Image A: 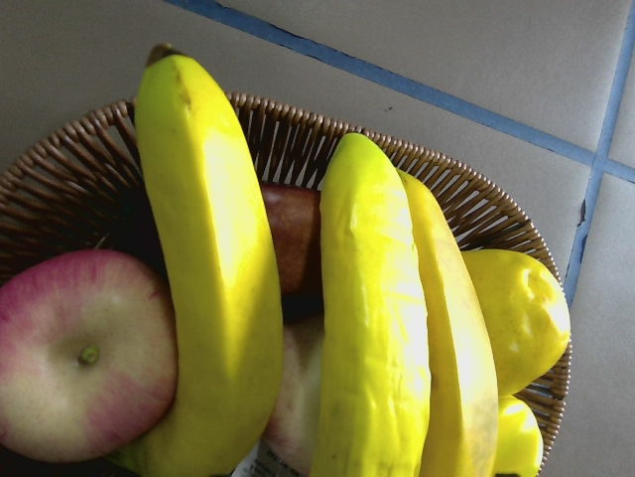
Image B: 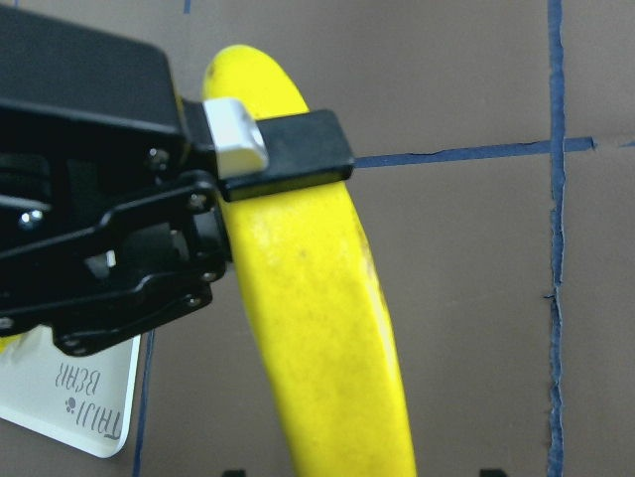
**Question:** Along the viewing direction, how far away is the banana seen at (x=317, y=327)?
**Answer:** The banana seen at (x=317, y=327) sits about 13.6 cm away.

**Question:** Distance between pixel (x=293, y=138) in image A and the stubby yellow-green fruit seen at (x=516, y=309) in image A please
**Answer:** About 13.1 cm, straight-line.

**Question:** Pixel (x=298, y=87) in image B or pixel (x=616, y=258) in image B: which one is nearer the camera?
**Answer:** Pixel (x=616, y=258) in image B is nearer.

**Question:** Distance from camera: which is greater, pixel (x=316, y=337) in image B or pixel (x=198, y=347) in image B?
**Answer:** I think pixel (x=198, y=347) in image B.

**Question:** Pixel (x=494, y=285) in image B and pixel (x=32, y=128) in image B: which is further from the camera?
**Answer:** Pixel (x=494, y=285) in image B is further away.

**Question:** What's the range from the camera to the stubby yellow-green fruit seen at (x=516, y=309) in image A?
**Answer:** Roughly 20.5 cm from the viewpoint.

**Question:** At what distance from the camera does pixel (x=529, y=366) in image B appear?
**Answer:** Roughly 32.9 cm from the viewpoint.

